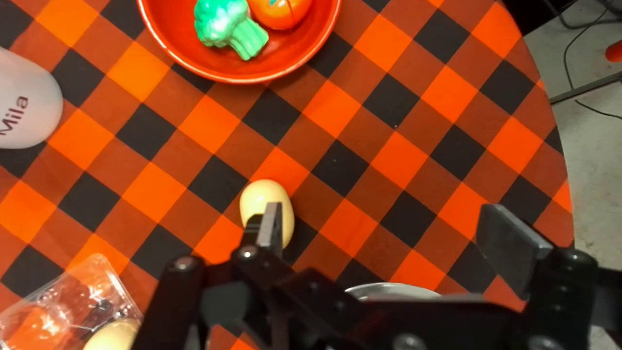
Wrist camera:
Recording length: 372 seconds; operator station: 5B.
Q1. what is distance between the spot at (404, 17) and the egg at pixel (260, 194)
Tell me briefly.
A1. My estimate is 22.0cm.

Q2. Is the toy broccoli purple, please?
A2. No, it's green.

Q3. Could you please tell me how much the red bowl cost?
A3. I'm sorry, but I can't tell the bowl's price from a photo.

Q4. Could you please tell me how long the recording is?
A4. The recording is 372 seconds long.

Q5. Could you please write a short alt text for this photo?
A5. A black gripper reaches over a table with an orange and black checkered cloth, a red bowl of toy food and a white cup.

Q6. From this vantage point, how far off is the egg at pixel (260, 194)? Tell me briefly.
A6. 30.0cm.

